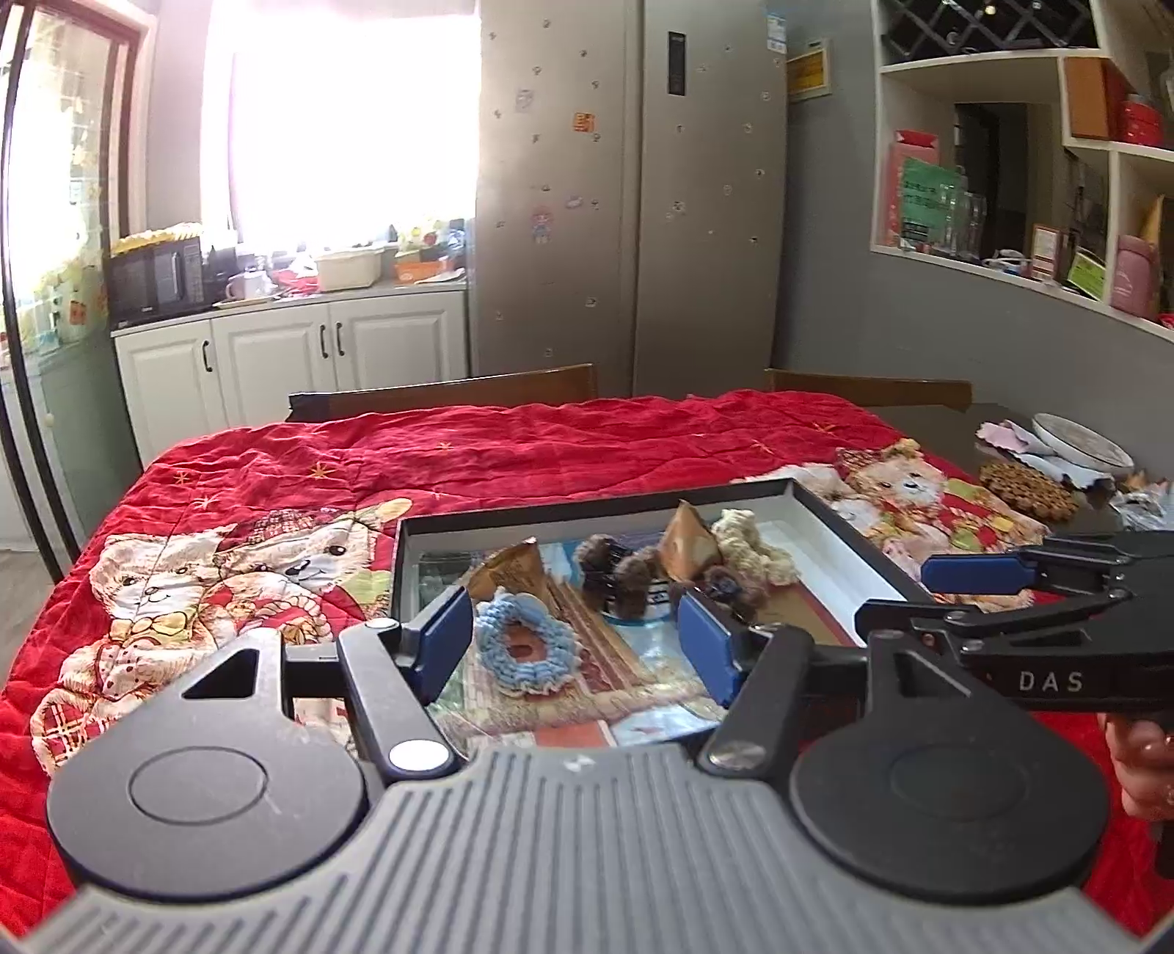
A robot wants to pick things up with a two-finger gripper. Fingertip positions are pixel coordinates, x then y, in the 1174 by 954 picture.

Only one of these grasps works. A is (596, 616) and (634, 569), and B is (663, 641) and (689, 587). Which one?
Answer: A

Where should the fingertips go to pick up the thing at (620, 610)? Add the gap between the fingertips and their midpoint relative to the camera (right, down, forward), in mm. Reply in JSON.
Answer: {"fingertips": [[565, 579], [666, 605]], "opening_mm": 68, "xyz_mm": [22, 80, 339]}

